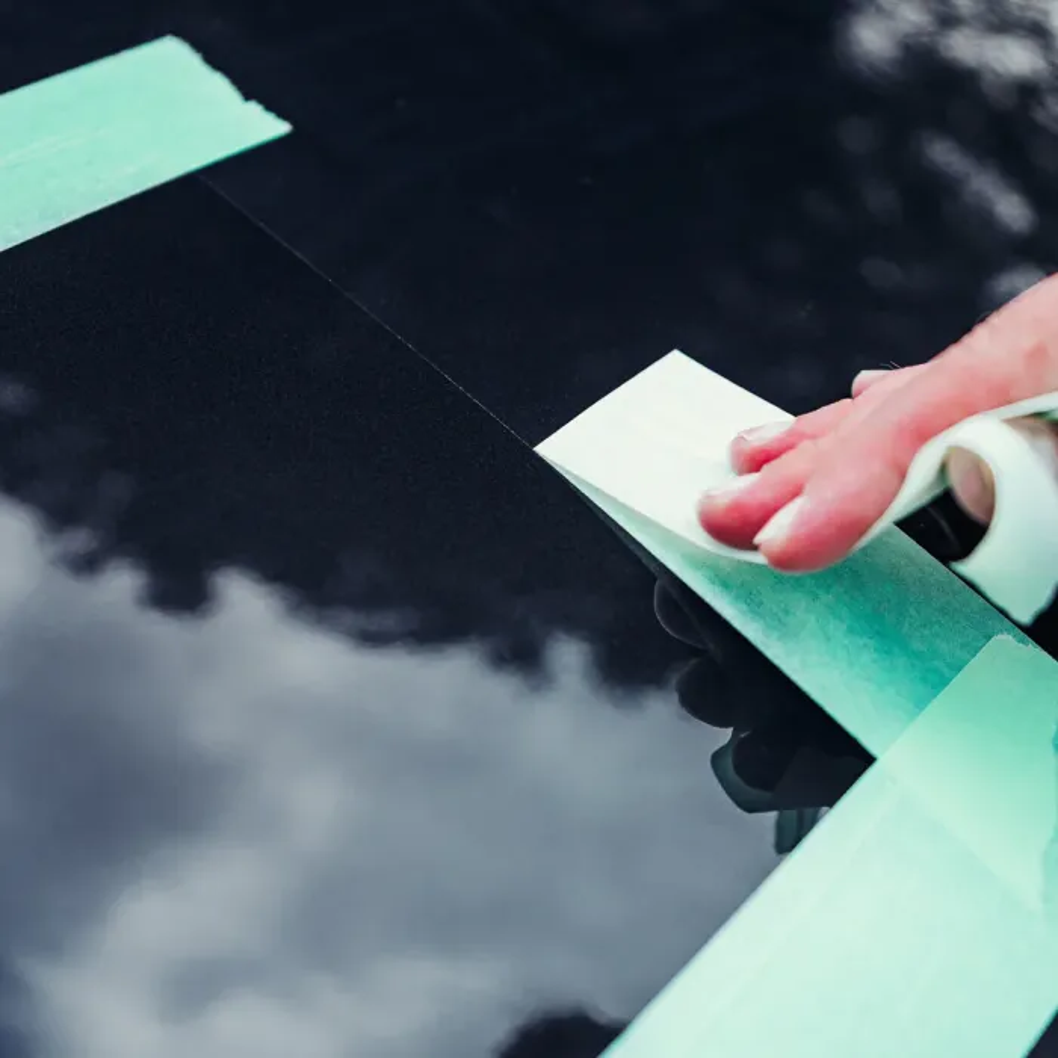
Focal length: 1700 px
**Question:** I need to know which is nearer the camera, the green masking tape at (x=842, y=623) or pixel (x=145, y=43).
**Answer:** The green masking tape at (x=842, y=623).

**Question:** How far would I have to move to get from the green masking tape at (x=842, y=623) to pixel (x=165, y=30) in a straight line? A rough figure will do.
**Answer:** 262 millimetres.

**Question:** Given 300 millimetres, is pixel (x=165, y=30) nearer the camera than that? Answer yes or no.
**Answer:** No.

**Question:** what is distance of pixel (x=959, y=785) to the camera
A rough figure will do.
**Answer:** 343 millimetres.

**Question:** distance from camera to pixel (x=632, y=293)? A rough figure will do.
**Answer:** 427 millimetres.

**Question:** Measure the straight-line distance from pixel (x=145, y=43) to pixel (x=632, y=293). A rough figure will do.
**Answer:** 162 millimetres.

